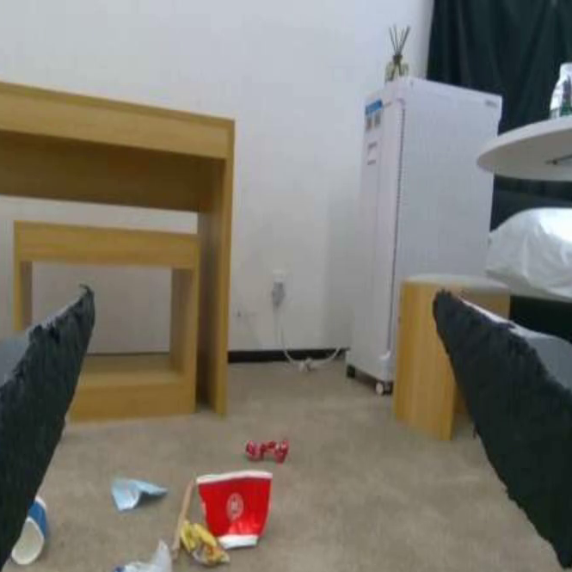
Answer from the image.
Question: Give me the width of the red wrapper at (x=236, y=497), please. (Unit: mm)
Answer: 138 mm

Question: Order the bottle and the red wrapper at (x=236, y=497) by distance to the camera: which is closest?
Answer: the red wrapper

